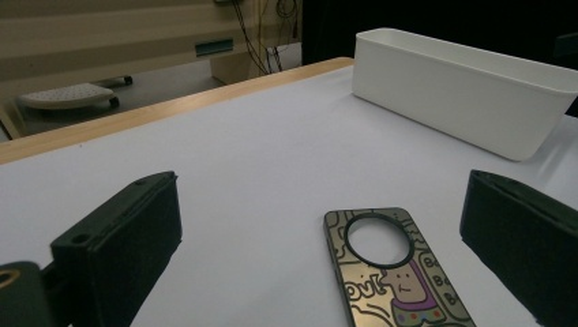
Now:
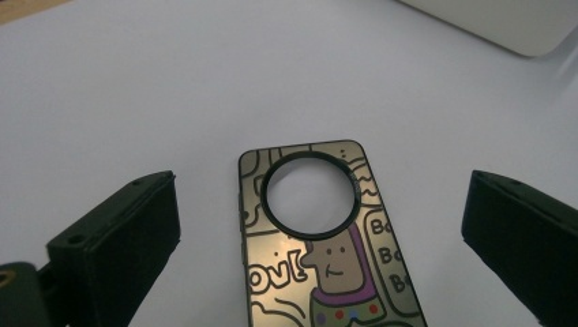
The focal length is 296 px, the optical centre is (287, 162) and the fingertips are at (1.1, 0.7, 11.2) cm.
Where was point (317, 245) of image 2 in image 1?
[389, 271]
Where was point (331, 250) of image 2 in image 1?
[400, 275]
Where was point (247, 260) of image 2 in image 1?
[342, 280]
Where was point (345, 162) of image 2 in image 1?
[398, 221]
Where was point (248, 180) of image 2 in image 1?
[334, 229]
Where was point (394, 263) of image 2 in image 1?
[445, 286]
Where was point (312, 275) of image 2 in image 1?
[390, 290]
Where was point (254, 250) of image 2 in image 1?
[346, 273]
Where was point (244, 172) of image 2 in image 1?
[330, 224]
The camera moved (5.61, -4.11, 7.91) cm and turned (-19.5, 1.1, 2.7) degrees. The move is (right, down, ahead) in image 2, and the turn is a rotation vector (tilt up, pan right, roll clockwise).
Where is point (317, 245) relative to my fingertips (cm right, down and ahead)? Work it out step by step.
Same point in image 1: (389, 271)
Lens distortion: small
Without the rotation = (389, 271) rotated by (19.5, -1.1, -2.7) degrees = (379, 161)
Parallax in y = 161 - 245 = -84 px
Pixels from centre = 161 - 162 = -1 px
Depth = (focal length × move down - pixels from centre × move ahead) / parallax = (296 × (-4.11) - (-1) × 7.91) / (-84) = (-1216.56 - (-7.91)) / (-84) = -1208.65 / (-84) = 14.4 cm
Right of the camera = (x - centre x) × depth / focal length = (317 - 287) × 14.4 / 296 = 1.5 cm
Down from the camera = (y - centre y) × depth / focal length = (245 - 162) × 14.4 / 296 = 4.0 cm
From the fingertips = (right, down, depth) - fingertips = (1.5, 4.0, 14.4) - (1.1, 0.7, 11.2) = (0.4, 3.3, 3.2) cm
If I closed now, would that point be between the fingertips? no
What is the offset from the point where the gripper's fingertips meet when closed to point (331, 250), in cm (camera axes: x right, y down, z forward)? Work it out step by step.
Same point in image 1: (400, 275)
Lens distortion: small
Without the rotation = (400, 275) rotated by (19.5, -1.1, -2.7) degrees = (389, 164)
Parallax in y = 164 - 250 = -86 px
Pixels from centre = 164 - 162 = 2 px
Depth = (focal length × move down - pixels from centre × move ahead) / parallax = (296 × (-4.11) - 2 × 7.91) / (-86) = (-1216.56 - 15.82) / (-86) = -1232.38 / (-86) = 14.3 cm
Right of the camera = (x - centre x) × depth / focal length = (331 - 287) × 14.3 / 296 = 2.1 cm
Down from the camera = (y - centre y) × depth / focal length = (250 - 162) × 14.3 / 296 = 4.3 cm
From the fingertips = (right, down, depth) - fingertips = (2.1, 4.3, 14.3) - (1.1, 0.7, 11.2) = (1.0, 3.6, 3.1) cm
If I closed now, would that point be between the fingertips? no
